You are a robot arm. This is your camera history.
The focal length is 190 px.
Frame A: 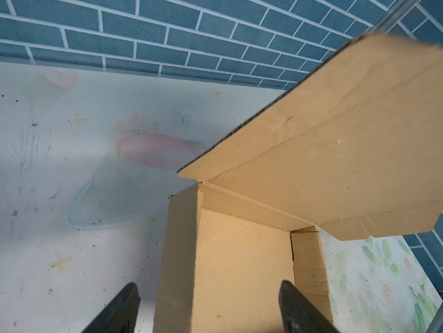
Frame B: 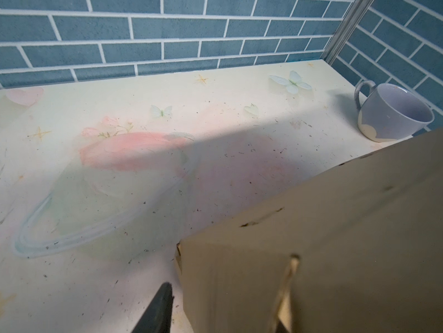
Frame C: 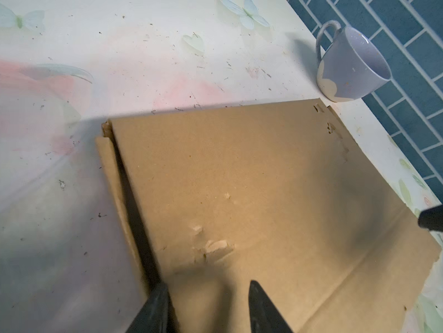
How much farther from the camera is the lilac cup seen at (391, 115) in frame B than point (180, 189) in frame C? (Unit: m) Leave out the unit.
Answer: 0.287
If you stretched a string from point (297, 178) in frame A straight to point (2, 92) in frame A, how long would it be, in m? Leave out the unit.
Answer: 0.450
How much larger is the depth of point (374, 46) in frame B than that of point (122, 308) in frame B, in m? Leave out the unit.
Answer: 0.437
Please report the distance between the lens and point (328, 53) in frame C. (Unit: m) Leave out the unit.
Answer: 0.386
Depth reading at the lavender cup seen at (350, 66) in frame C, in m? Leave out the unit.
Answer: 0.349
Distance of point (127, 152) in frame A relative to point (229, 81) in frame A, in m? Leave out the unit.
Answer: 0.406
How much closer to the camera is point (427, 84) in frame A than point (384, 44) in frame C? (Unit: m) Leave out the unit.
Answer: 0.422
